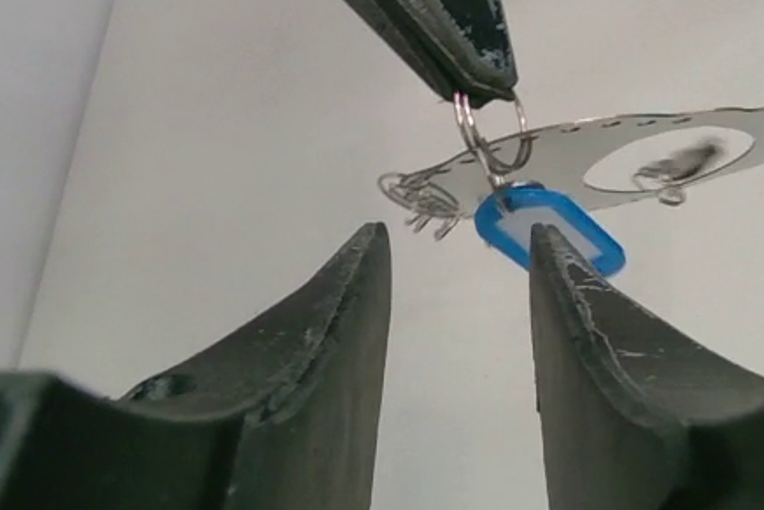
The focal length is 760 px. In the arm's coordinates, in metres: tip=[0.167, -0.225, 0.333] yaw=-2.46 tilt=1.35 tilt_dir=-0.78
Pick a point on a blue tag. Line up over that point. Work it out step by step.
Blue tag: pixel (521, 207)
Spot straight below the gripper: (729, 410)
Offset right in the picture ≈ 0.009 m (as if seen from straight overhead; perspective puts the point's pixel left of the landing spot)
Offset up in the picture ≈ 0.009 m
Picture right, in the arm's axes = (cos(yaw), sin(yaw)) = (cos(-2.46), sin(-2.46)) = (-0.777, -0.630)
Picture up, in the arm's axes = (-sin(yaw), cos(yaw)) = (0.630, -0.777)
Move = offset right · picture right + offset up · picture up = 0.009 · (-0.777, -0.630) + 0.009 · (0.630, -0.777) = (-0.001, -0.013) m
New position = tip + move = (0.167, -0.225) + (-0.001, -0.013) = (0.166, -0.238) m
Distance to move = √((-0.001)² + (-0.013)²) = 0.013 m
Lined up before moving (within 0.02 m)? 0.013 < 0.02, so yes
